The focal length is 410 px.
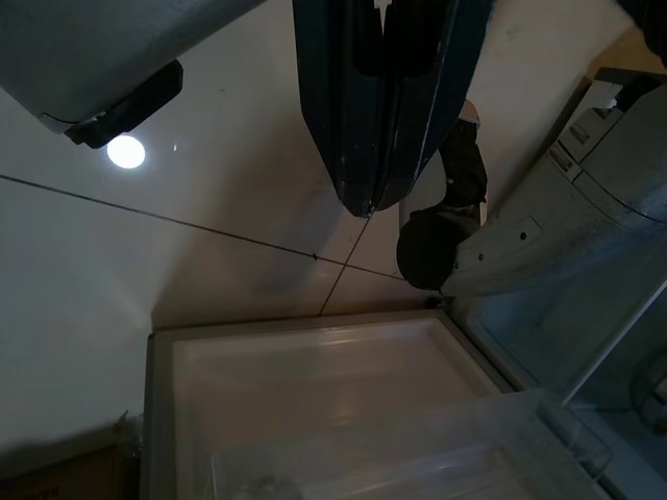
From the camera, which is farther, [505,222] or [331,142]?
[505,222]

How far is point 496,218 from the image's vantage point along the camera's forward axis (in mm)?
381

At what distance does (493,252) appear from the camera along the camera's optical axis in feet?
1.221

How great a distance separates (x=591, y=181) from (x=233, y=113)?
39.1cm

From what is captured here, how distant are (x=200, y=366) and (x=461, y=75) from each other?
602mm

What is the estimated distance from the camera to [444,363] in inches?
28.29

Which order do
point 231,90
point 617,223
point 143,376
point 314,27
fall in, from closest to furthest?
point 314,27
point 617,223
point 231,90
point 143,376

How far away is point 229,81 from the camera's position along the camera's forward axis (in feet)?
1.579

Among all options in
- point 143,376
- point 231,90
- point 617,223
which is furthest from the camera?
point 143,376

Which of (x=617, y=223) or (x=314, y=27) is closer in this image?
(x=314, y=27)

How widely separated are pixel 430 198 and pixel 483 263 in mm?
116

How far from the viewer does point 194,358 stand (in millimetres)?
604

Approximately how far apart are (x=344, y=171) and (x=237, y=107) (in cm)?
46.2

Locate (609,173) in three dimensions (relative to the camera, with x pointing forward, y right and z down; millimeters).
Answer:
(282, 189, -58)

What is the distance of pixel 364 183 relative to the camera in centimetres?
8.8

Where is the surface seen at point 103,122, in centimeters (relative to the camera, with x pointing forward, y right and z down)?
(24.1, -13.5, -8.0)

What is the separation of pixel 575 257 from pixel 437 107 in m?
0.299

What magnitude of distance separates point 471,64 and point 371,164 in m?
0.025

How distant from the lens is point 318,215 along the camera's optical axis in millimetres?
636

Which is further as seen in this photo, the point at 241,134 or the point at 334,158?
the point at 241,134

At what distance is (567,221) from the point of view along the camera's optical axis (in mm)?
309

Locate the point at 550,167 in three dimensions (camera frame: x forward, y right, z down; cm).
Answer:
(32.3, 17.1, -7.1)

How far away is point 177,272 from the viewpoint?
588 millimetres
